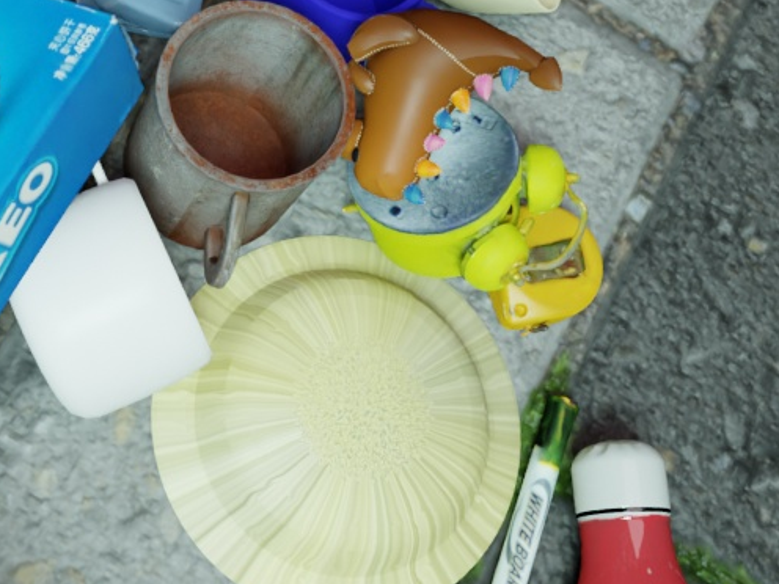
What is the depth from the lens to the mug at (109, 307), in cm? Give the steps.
Opposite edges: (98, 163), (193, 373)
Actual size across the line of sight ≈ 10.2 cm
Size in pixels = √((193 − 98)² + (373 − 163)²) = 230 px
Focal length ≈ 1440 px
Distance from the camera = focal length × actual size / size in pixels = 1440 × 10.2 / 230 = 63.9 cm
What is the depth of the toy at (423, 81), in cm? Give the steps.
Opposite edges: (350, 79), (561, 79)
Actual size across the line of sight ≈ 9.6 cm
Size in pixels = 561 − 350 = 211 px
Distance from the camera = focal length × actual size / size in pixels = 1440 × 9.6 / 211 = 65.5 cm
